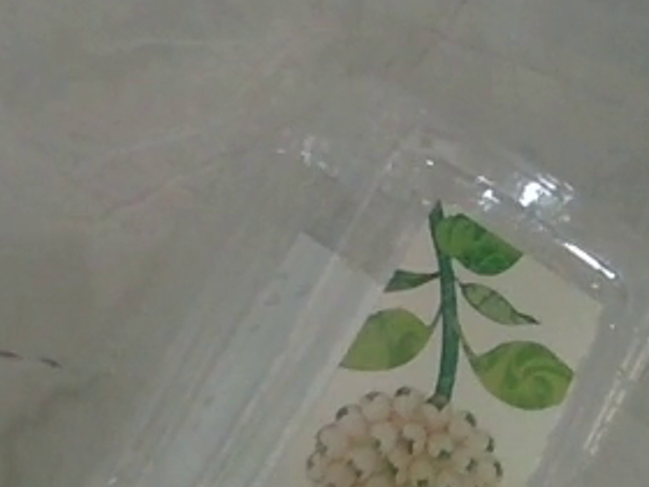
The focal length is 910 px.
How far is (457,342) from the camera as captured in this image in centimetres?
11.3

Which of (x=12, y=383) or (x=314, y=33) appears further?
(x=314, y=33)

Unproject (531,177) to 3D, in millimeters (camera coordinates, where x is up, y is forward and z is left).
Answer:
(13, 186, -39)

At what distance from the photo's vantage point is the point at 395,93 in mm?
177

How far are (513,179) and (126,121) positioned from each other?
7.5cm

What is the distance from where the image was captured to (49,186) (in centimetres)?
15.4

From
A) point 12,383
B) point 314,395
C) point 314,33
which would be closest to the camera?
point 314,395

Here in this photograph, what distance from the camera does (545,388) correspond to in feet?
0.38

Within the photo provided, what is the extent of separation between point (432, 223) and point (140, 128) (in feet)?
0.22

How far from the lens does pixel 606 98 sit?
192mm

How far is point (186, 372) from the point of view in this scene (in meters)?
0.16

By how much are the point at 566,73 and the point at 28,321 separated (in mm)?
115

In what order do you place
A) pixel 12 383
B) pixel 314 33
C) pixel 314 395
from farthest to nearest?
pixel 314 33
pixel 12 383
pixel 314 395

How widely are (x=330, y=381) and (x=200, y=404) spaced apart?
0.06 m

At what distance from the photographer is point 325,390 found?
0.11 metres

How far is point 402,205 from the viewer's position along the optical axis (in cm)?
17.6

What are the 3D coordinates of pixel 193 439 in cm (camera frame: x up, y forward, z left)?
(-3.5, 16.1, 2.3)

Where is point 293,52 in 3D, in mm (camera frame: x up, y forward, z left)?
(36, 171, 6)

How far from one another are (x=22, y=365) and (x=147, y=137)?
46 mm

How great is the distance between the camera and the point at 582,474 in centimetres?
18.5

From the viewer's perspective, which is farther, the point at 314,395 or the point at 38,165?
the point at 38,165

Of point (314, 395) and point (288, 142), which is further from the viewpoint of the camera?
point (288, 142)

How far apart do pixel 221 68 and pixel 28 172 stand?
0.04 metres
